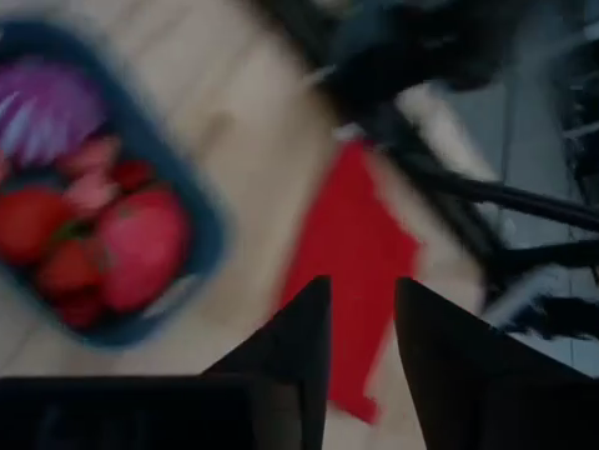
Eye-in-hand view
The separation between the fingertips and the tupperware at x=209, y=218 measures 0.14 m.
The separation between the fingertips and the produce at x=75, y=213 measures 0.16 m.
